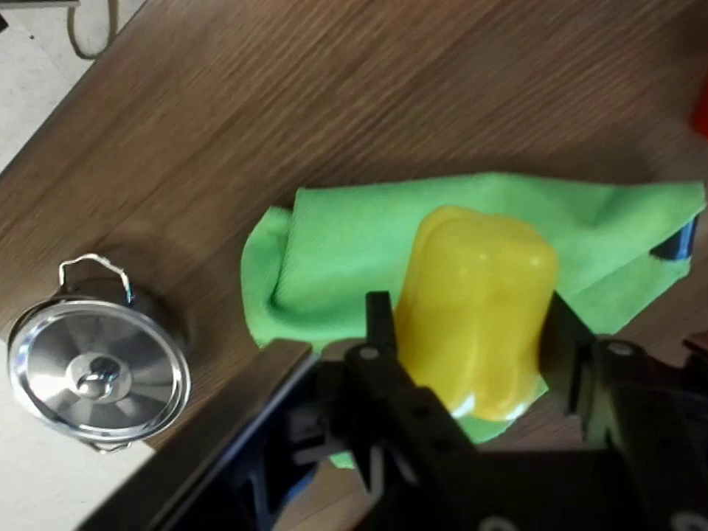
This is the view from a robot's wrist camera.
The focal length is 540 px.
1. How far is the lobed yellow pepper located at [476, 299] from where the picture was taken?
14.6 centimeters
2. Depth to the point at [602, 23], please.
23.6 centimeters
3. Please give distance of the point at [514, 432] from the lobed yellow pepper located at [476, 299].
24.1 centimeters
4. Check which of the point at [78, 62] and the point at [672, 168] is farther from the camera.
the point at [78, 62]
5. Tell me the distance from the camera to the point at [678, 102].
24.8 centimeters
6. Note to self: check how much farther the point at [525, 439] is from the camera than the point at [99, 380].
4.7 centimeters
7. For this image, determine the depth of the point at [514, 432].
35.2 centimeters
